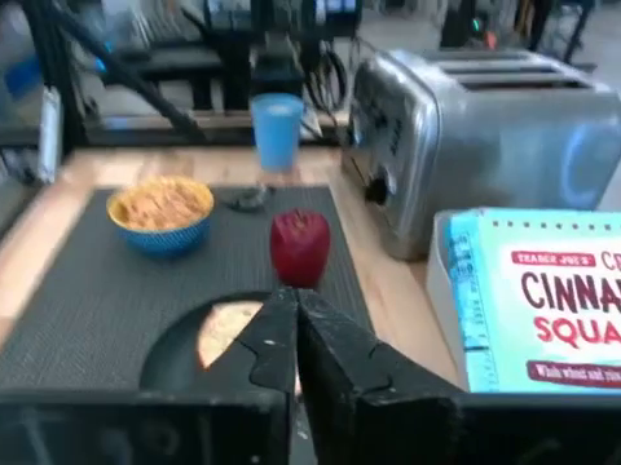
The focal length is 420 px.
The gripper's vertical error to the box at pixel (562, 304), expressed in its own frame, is 8.1 cm down.
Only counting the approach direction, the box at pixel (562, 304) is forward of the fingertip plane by 14.1 cm.
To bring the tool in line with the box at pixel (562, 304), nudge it right.
